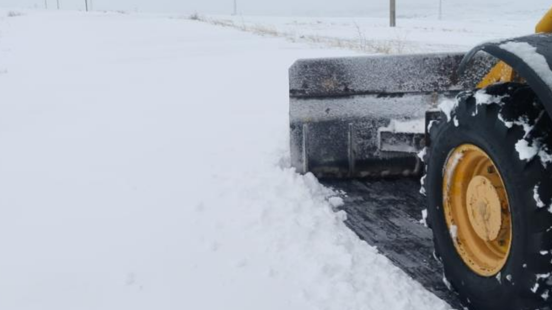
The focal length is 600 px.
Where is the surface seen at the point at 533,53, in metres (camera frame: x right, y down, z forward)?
(0.81, -0.32, 1.86)

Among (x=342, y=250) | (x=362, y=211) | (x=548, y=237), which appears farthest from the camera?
(x=362, y=211)

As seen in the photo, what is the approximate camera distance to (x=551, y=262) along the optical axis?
1.71 m

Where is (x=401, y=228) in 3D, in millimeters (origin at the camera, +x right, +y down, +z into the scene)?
(662, 387, 3126)

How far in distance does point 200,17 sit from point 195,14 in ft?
4.87

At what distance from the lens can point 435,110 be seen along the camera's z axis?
11.2ft

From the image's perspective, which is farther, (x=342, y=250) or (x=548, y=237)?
(x=342, y=250)

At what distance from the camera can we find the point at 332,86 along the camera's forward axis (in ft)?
12.2

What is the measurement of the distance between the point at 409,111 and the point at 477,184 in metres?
1.66

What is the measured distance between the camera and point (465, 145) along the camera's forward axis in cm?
210

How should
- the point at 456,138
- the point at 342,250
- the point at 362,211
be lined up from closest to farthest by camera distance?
the point at 456,138, the point at 342,250, the point at 362,211

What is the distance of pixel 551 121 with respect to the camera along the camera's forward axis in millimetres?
1826

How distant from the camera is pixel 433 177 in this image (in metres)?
2.34

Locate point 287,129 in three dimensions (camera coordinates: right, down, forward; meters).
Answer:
(0.09, -0.20, 4.73)

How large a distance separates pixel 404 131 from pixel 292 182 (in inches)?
30.3

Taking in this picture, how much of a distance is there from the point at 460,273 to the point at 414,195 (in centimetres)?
142

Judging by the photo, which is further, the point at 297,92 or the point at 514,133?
the point at 297,92

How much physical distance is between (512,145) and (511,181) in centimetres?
11

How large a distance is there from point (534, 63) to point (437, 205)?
727 millimetres

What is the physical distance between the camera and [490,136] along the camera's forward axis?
6.25 feet

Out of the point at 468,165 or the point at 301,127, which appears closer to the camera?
the point at 468,165

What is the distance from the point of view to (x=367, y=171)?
383cm

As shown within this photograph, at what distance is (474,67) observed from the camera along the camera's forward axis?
3.77 meters
